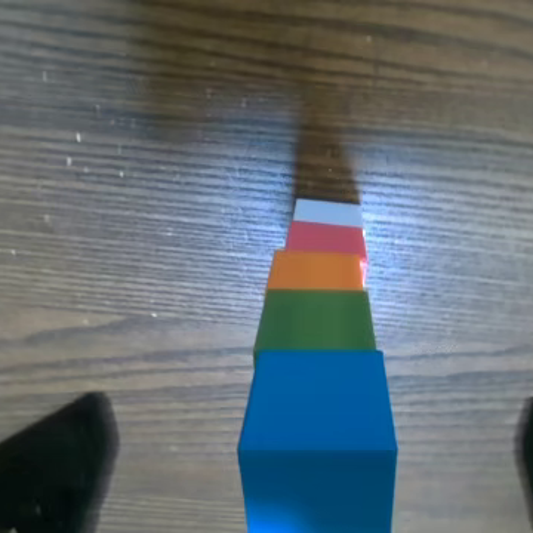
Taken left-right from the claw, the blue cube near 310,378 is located 0.1 cm left.
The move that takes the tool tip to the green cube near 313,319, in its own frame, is 0.1 cm left, 0.5 cm up and 3.0 cm forward.
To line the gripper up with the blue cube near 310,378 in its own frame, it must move 0.2 cm up.
